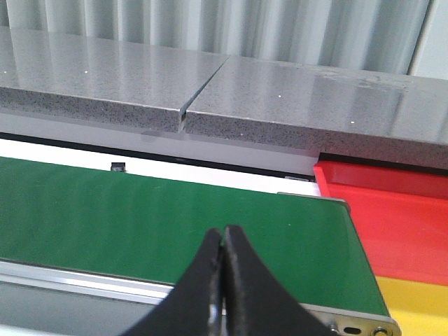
From the lens, the green belt at (139, 223) is about 31.0 centimetres away.
For the fingertips to be even with the yellow tray at (416, 302), the arm must advance 16.4 centimetres.
Going by the hand-eye camera, the hand must shift toward the yellow tray at (416, 302) down.
Measured left/right from the fingertips, the green belt at (139, 223) sits 7.8 centimetres to the left.
The arm's lateral step to align the jaws with the red tray at (384, 211) is 22.6 centimetres to the right.
